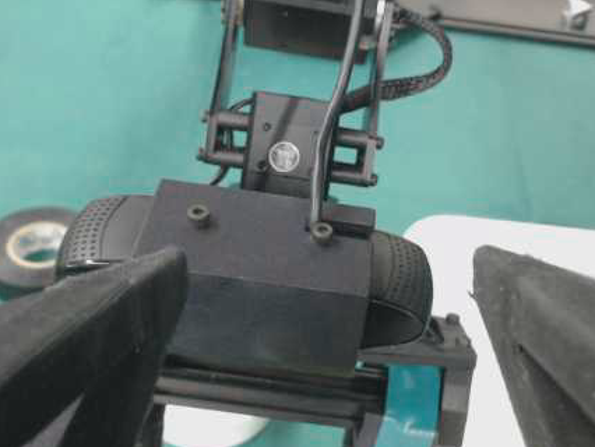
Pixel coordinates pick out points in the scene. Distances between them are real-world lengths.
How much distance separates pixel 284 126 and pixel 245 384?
73mm

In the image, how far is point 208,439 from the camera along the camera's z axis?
0.43 m

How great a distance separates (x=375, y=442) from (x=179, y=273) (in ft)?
0.39

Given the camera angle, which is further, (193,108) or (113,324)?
(193,108)

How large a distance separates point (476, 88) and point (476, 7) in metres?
0.14

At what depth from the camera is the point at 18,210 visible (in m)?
0.56

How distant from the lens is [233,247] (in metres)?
0.21

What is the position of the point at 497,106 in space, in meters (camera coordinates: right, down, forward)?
(0.157, -0.092, 0.705)

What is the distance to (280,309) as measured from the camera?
0.21 meters

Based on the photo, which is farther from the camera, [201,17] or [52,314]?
[201,17]

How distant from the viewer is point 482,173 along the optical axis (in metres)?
0.63

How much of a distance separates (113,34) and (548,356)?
65.4 cm

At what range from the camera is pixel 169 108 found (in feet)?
2.15

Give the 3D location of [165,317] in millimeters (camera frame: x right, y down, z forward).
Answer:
(-21, 15, 145)

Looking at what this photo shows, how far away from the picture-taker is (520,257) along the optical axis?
0.455ft

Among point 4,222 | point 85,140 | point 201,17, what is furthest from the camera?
point 201,17

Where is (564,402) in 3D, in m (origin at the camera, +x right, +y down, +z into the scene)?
(0.037, 0.025, 0.125)

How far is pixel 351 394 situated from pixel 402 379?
0.01 meters

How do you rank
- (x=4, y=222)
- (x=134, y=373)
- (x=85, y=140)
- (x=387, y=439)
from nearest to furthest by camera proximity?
1. (x=134, y=373)
2. (x=387, y=439)
3. (x=4, y=222)
4. (x=85, y=140)

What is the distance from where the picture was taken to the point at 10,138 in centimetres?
60.9

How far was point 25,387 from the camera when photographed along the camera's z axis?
94 mm

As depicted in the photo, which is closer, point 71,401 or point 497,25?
point 71,401
